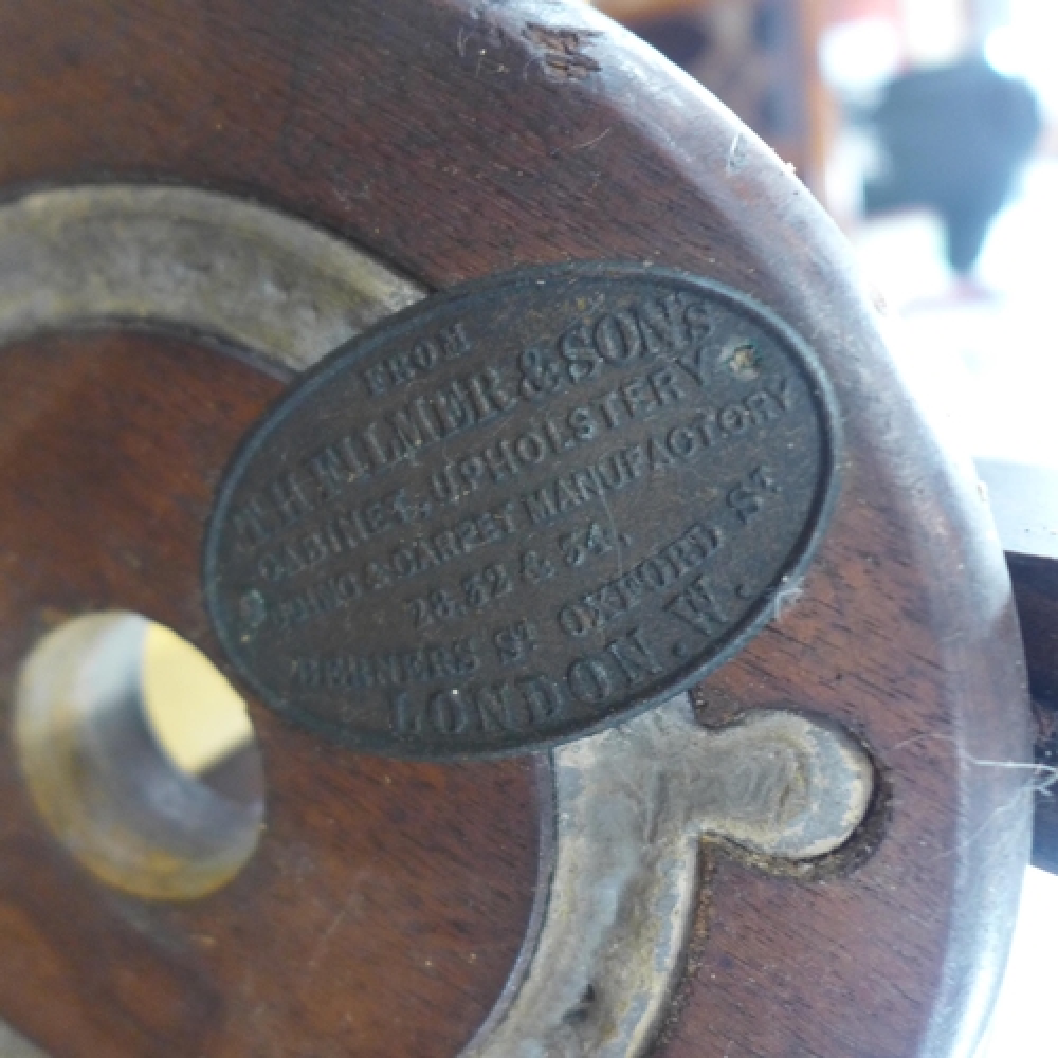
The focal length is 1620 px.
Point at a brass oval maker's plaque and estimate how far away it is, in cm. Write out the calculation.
Pixel: (519, 511)
Edge pixels: (219, 633), (824, 388)
Span in pixels = √((824 − 219)² + (633 − 388)²) = 653 px
Actual span ≈ 5.3 cm
Distance from the camera = focal length × actual span / span in pixels = 1620 × 5.3 / 653 = 13.1 cm
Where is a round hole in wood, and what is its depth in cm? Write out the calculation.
Pixel: (138, 756)
Edge pixels: (62, 625), (216, 887)
Span in pixels = √((216 − 62)² + (887 − 625)²) = 304 px
Actual span ≈ 3.3 cm
Distance from the camera = focal length × actual span / span in pixels = 1620 × 3.3 / 304 = 17.6 cm
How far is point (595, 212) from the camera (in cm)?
12.8
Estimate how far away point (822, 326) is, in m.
0.12
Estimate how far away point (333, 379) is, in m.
0.13
